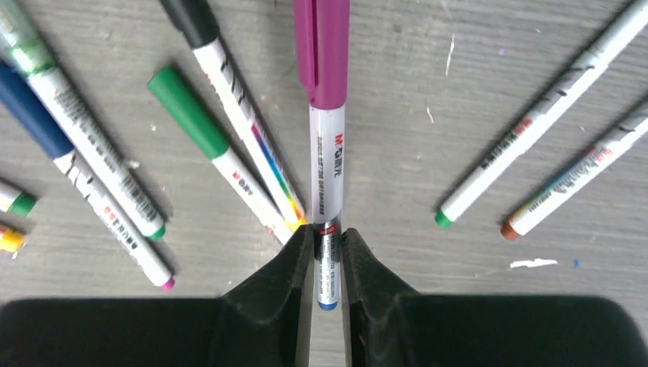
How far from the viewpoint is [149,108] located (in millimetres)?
167

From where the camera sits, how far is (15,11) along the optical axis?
13.8 centimetres

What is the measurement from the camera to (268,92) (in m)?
0.162

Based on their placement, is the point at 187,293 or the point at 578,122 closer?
the point at 578,122

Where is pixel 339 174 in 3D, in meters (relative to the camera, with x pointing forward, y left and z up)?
(0.118, -0.005, 0.003)

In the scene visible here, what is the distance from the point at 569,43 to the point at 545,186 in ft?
0.241

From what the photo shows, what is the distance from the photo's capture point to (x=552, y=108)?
6.20 inches

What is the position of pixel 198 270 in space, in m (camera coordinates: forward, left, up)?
(0.234, 0.076, -0.053)

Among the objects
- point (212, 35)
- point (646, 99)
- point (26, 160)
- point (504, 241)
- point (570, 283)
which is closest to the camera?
point (212, 35)

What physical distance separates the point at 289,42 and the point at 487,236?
0.499ft

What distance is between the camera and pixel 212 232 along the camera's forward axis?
214 millimetres

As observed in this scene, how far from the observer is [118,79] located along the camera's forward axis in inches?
6.24

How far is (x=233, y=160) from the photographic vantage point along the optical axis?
0.568ft

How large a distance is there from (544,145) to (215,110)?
5.97 inches

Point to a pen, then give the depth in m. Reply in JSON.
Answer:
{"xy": [326, 169], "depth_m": 0.115}

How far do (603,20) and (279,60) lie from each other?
0.125 meters

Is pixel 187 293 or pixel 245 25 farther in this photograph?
pixel 187 293

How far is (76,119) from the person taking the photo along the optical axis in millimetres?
159
